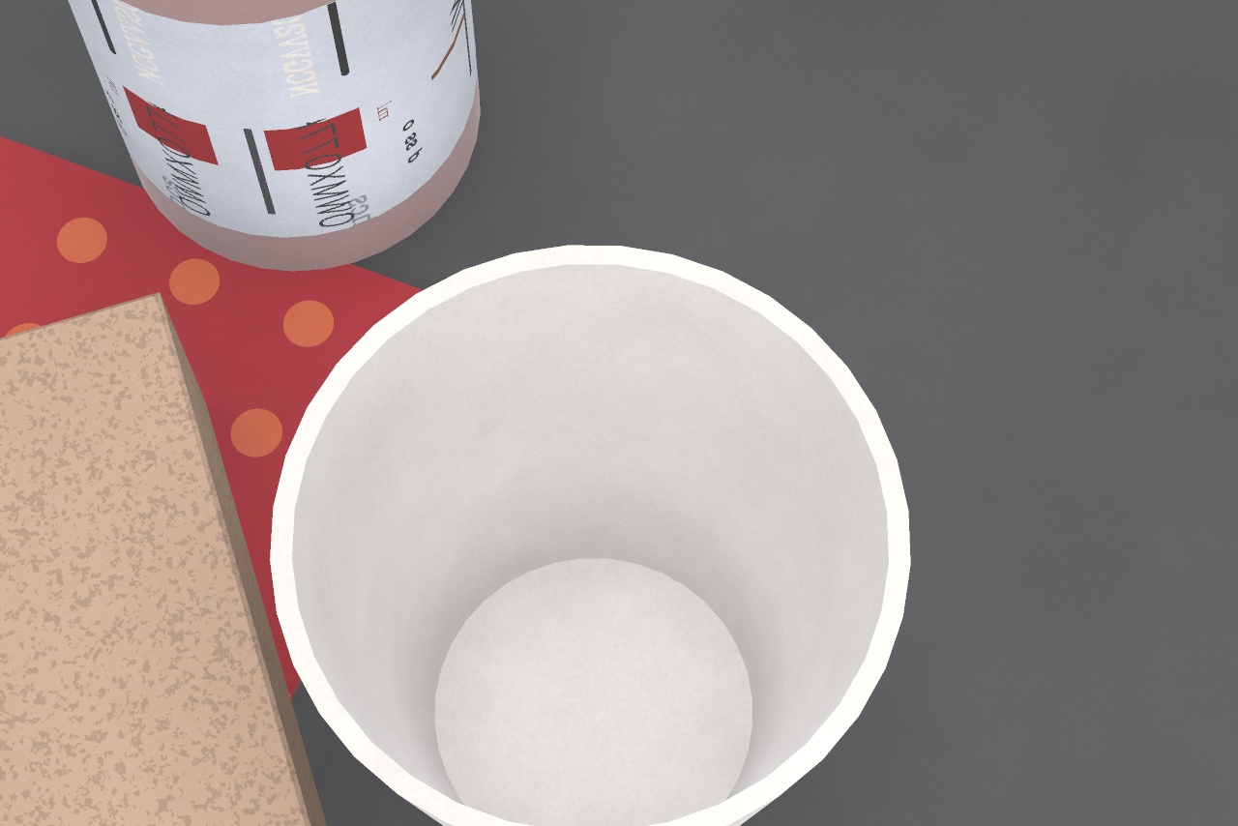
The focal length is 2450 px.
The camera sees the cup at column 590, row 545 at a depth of 17.0 inches.
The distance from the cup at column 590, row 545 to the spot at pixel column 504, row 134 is 3.5 inches.
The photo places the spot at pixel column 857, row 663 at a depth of 13.2 inches.
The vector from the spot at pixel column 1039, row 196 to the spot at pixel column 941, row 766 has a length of 4.5 inches.
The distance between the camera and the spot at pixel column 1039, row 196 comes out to 18.4 inches.
